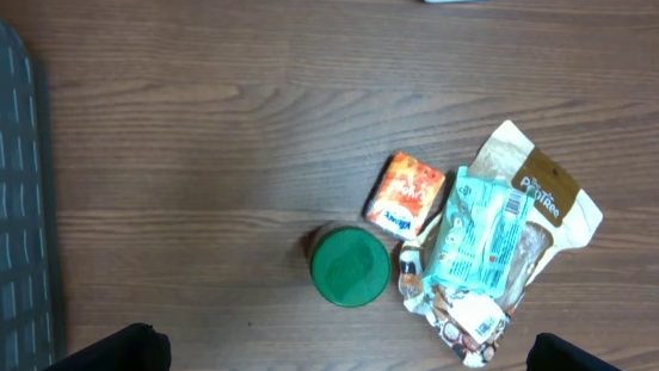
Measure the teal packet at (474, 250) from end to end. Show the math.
Actual size ≈ 10.9 cm
Endpoints: (462, 288), (497, 181)
Apparent size = √((497 − 462)² + (288 − 181)²) = 113 px
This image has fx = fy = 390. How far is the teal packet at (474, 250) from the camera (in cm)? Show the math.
Depth = focal length × actual size ÷ apparent size = 390 × 10.9 ÷ 113 = 37.6 cm
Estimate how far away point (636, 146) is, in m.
0.438
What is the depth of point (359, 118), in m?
0.397
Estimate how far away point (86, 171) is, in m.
0.368
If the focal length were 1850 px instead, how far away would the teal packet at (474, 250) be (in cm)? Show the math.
Depth = focal length × actual size ÷ apparent size = 1850 × 10.9 ÷ 113 = 178.5 cm
